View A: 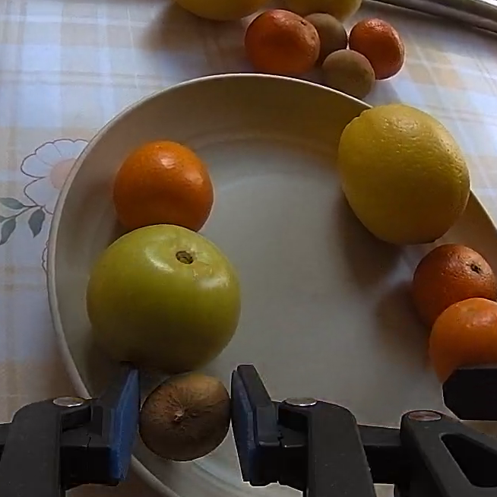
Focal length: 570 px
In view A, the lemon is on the right.
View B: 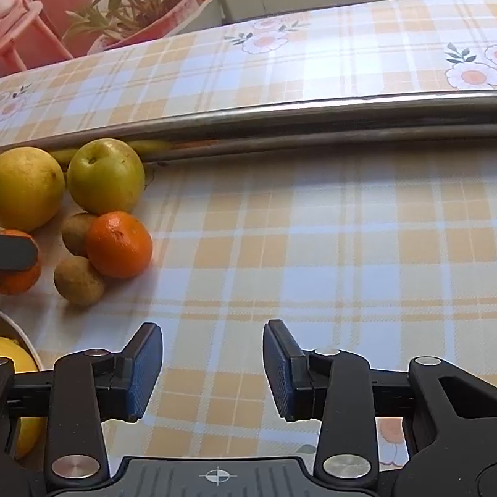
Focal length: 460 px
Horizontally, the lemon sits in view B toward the left.
